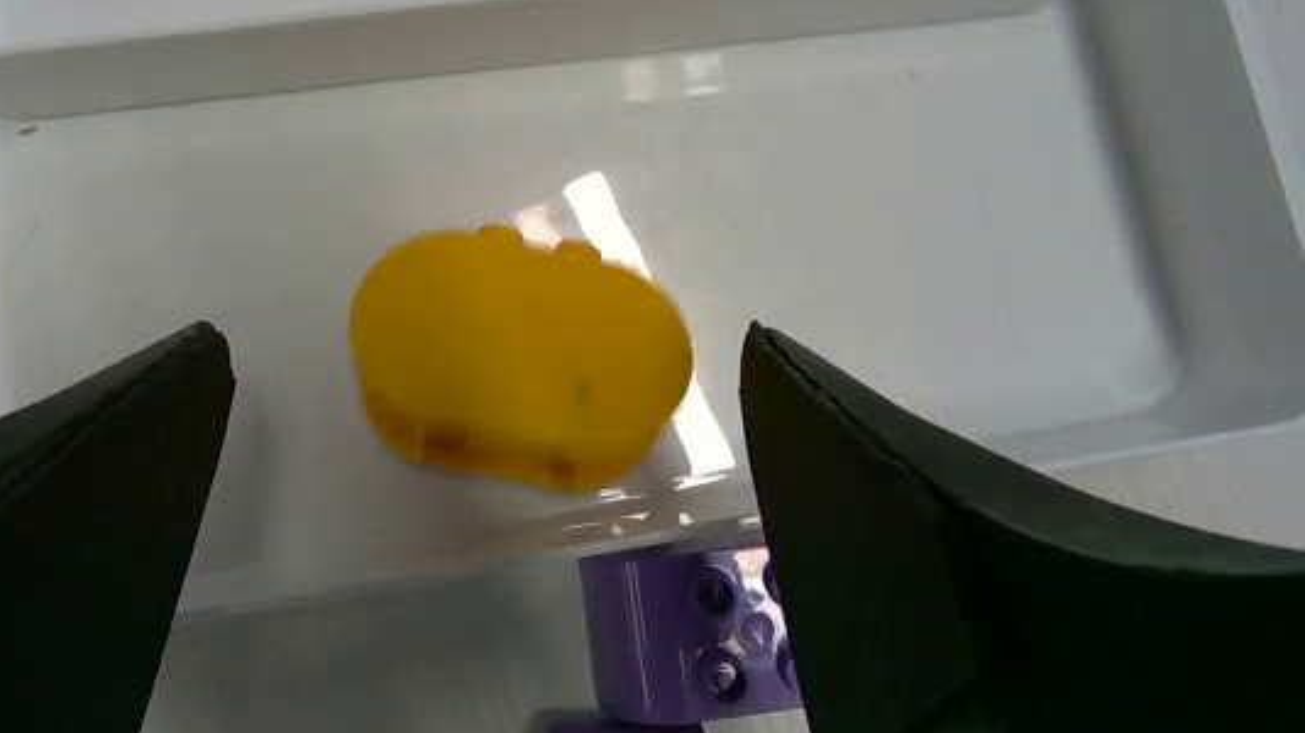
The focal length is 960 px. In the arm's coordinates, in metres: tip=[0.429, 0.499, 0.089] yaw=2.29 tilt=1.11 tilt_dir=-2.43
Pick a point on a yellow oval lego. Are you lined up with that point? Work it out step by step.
Yellow oval lego: pixel (519, 362)
Going straight down, the gripper lands at: (485, 368)
Error right in the picture ≈ 0.006 m
Error up in the picture ≈ 0.001 m
Picture right, in the arm's axes = (cos(yaw), sin(yaw)) = (cos(2.29), sin(2.29)) = (-0.659, 0.752)
Picture up, in the arm's axes = (-sin(yaw), cos(yaw)) = (-0.752, -0.659)
Move = error right × picture right + error up × picture up = 0.006 × (-0.659, 0.752) + 0.001 × (-0.752, -0.659) = (-0.005, 0.004) m
Goal = tip + move = (0.429, 0.499) + (-0.005, 0.004) = (0.424, 0.503) m
Length of the move = √((-0.005)² + 0.004²) = 0.006 m
Lined up (within 0.02 m)? 0.006 < 0.02, so yes
